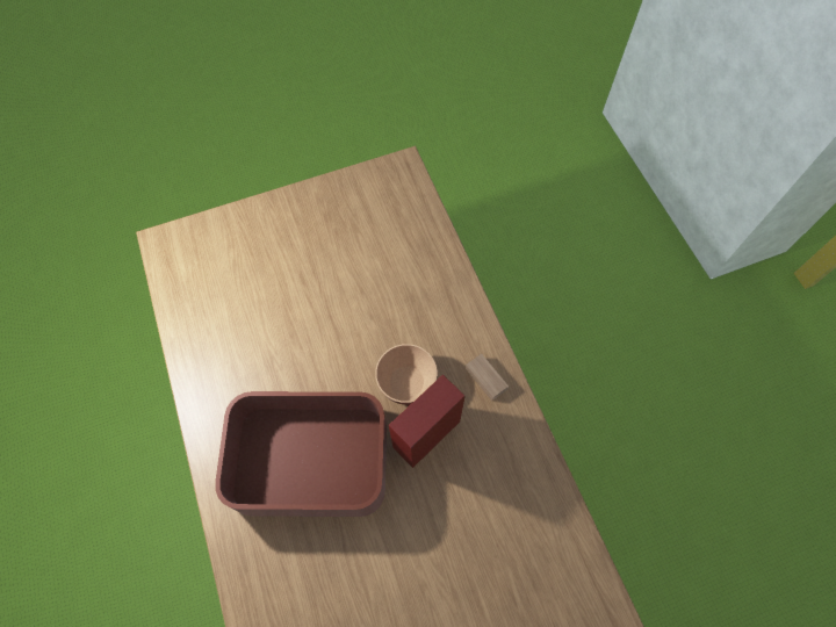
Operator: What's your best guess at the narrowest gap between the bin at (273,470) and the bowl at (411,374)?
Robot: 2 cm
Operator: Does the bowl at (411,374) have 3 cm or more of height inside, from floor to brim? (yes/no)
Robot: yes
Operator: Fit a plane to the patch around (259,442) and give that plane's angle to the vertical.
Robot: 90 deg
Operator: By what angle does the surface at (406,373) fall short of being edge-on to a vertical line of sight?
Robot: 90 deg
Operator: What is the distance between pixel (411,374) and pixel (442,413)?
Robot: 21 cm
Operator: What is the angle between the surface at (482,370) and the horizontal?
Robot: 1 deg
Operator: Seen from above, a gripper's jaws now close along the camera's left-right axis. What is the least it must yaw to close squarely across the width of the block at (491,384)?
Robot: 35 deg
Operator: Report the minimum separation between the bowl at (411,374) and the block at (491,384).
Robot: 6 cm
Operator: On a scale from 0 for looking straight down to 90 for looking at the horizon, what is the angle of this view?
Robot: 25 deg
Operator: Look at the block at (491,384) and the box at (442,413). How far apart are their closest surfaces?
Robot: 7 cm
